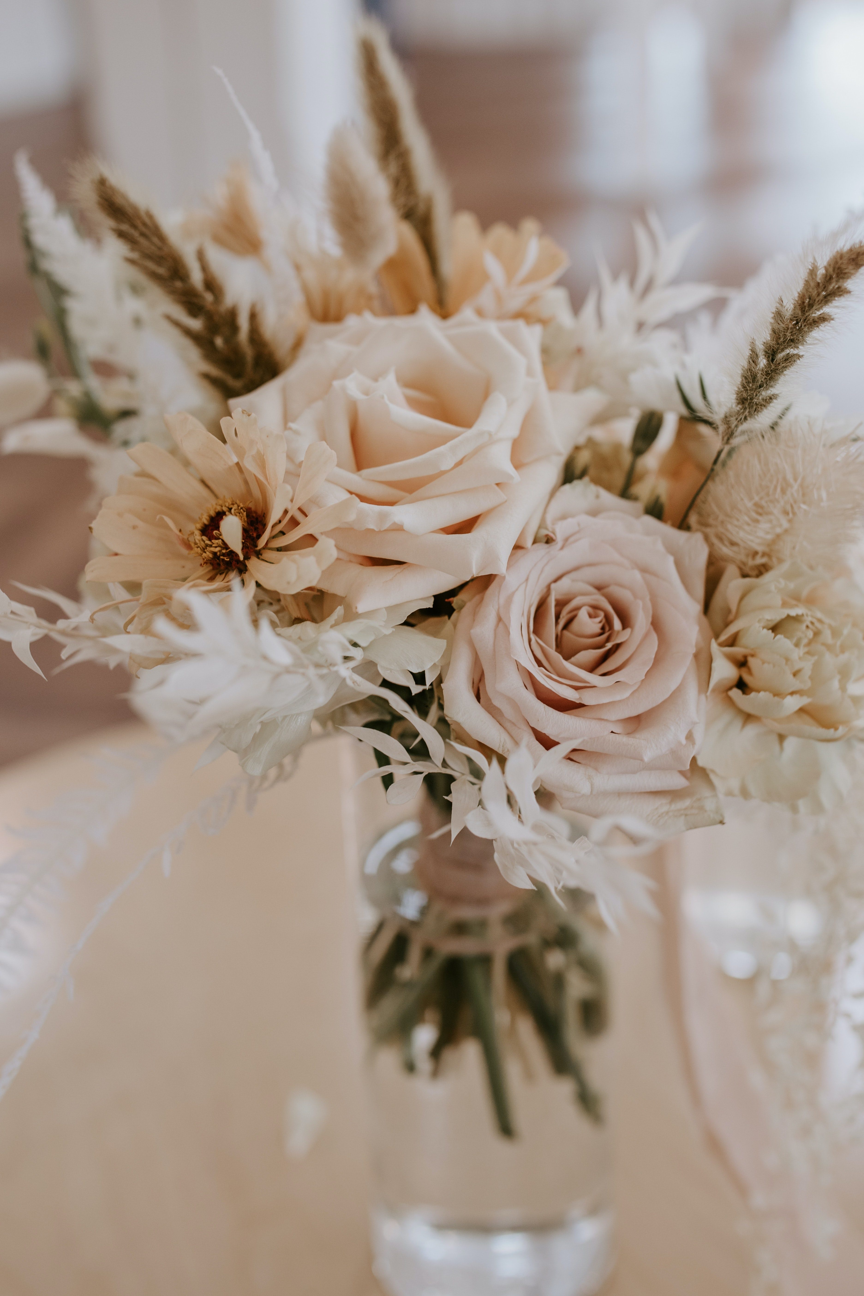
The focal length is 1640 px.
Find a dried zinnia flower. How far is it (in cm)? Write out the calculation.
Location: (218, 513)
Opposite edges: (94, 524), (350, 506)
Size in the image = sqrt((350 - 94)^2 + (524 - 506)^2) = 257 px
Real size: about 6.7 cm
Depth = focal length * real size / size in the image = 1640 * 6.7 / 257 = 42.8 cm
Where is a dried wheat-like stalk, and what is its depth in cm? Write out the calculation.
Location: (404, 145)
Opposite edges: (366, 21), (443, 298)
Size in the image = sqrt((443 - 366)^2 + (298 - 21)^2) = 288 px
Real size: about 9.1 cm
Depth = focal length * real size / size in the image = 1640 * 9.1 / 288 = 51.8 cm
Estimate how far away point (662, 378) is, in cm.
46.1
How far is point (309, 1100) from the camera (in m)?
0.687
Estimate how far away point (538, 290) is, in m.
0.493
